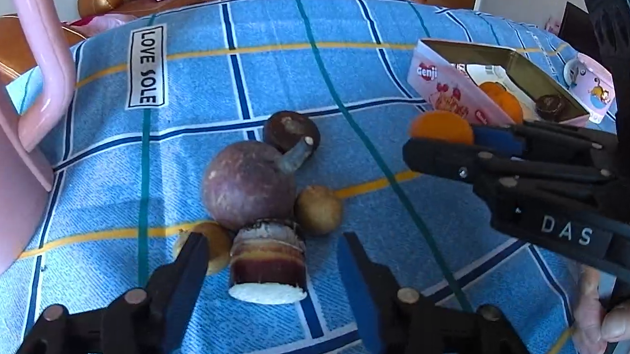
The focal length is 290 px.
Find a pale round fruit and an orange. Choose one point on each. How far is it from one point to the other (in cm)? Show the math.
Pale round fruit: pixel (317, 205), depth ≈ 14.3 cm
Orange: pixel (434, 125), depth ≈ 13.7 cm
Difference across the image ≈ 7.5 cm
Depth difference = 14.3 − 13.7 = 0.6 cm
Straight-line distance = √(difference across the image² + depth difference²) = √(7.5² + 0.6²) = 7.5 cm
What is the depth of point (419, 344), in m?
0.053
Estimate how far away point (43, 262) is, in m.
0.132
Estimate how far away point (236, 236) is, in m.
0.126
